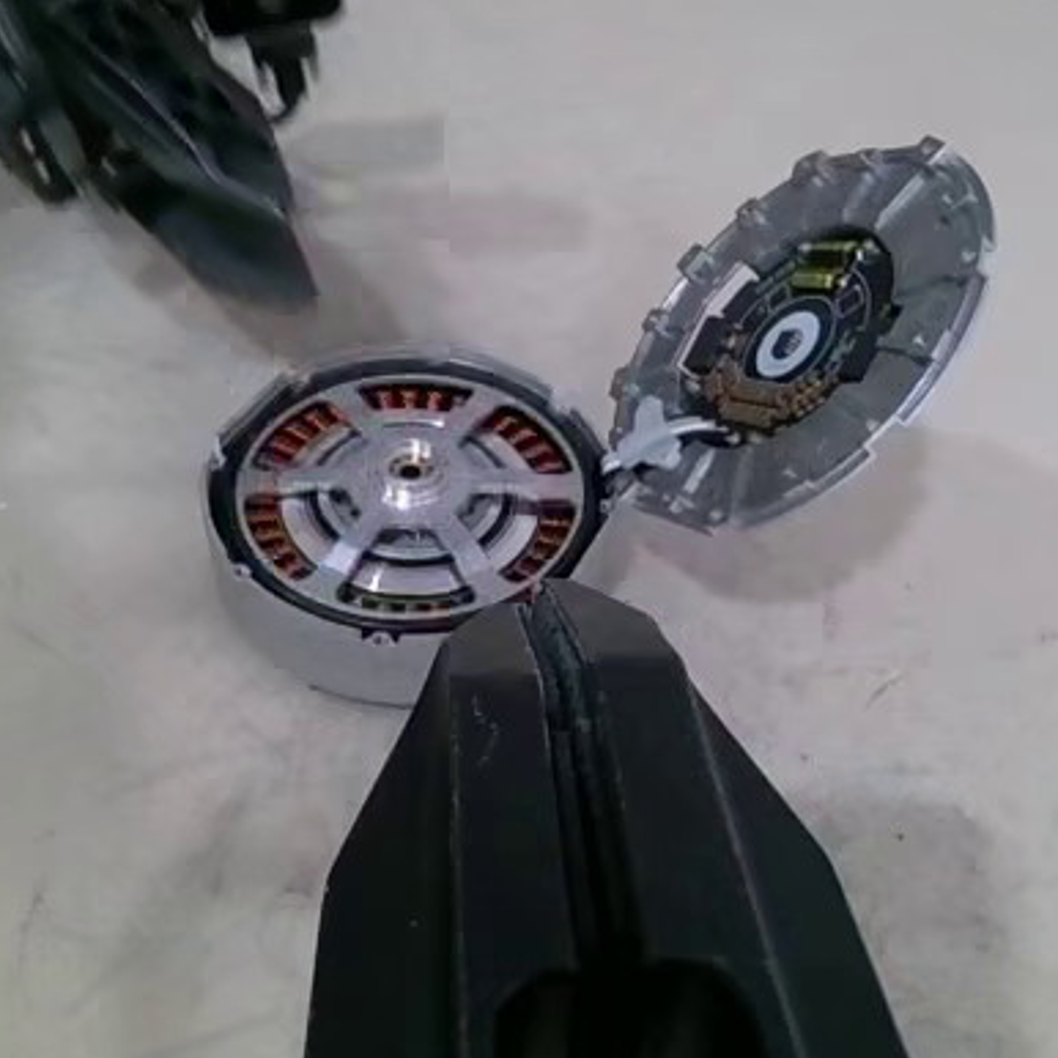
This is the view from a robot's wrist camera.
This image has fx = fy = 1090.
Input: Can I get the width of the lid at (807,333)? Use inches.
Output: Maybe 3.5 inches.
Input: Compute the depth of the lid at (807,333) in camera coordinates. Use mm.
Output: Looks like 234 millimeters.
